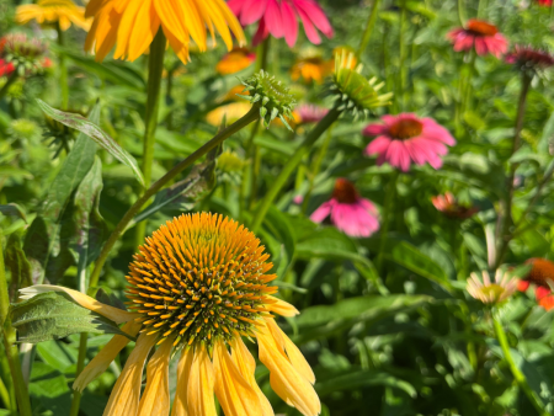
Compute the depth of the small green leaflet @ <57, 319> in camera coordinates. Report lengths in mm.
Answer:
Around 183 mm.
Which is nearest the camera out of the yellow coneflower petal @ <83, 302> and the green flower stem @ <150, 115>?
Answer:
The yellow coneflower petal is the nearer one.
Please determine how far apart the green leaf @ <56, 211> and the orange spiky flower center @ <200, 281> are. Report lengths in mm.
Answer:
I'd say 54 mm.
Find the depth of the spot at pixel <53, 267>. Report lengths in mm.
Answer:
Somewhere near 223 mm.
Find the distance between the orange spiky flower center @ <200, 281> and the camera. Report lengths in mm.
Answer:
Around 203 mm.
